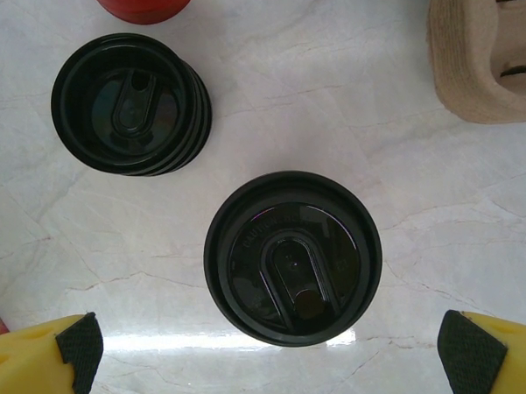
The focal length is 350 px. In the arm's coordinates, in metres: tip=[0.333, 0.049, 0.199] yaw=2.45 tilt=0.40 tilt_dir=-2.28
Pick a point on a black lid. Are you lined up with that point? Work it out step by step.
Black lid: at (294, 255)
Where the gripper would land: (267, 267)
Gap right in the image ≈ 0.013 m
Gap up in the image ≈ 0.005 m
Image right, in the arm's axes = (cos(yaw), sin(yaw)) = (cos(2.45), sin(2.45)) = (-0.770, 0.638)
Image up, in the arm's axes = (-sin(yaw), cos(yaw)) = (-0.638, -0.770)
Move = gap right × image right + gap up × image up = 0.013 × (-0.770, 0.638) + 0.005 × (-0.638, -0.770) = (-0.013, 0.004) m
Target = tip + move = (0.333, 0.049) + (-0.013, 0.004) = (0.320, 0.053) m
Distance to move = √((-0.013)² + 0.004²) = 0.014 m
Lined up (within 0.02 m)? 0.014 < 0.02, so yes
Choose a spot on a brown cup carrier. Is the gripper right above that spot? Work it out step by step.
Brown cup carrier: at (487, 34)
Where the gripper would land: (267, 267)
Gap right in the image ≈ 0.118 m
Gap up in the image ≈ 0.116 m
Image right, in the arm's axes = (cos(yaw), sin(yaw)) = (cos(2.45), sin(2.45)) = (-0.770, 0.638)
Image up, in the arm's axes = (-sin(yaw), cos(yaw)) = (-0.638, -0.770)
Move = gap right × image right + gap up × image up = 0.118 × (-0.770, 0.638) + 0.116 × (-0.638, -0.770) = (-0.165, -0.014) m
Target = tip + move = (0.333, 0.049) + (-0.165, -0.014) = (0.168, 0.035) m
Distance to move = √((-0.165)² + (-0.014)²) = 0.166 m
Lined up (within 0.02 m)? 0.166 ≥ 0.02, so no
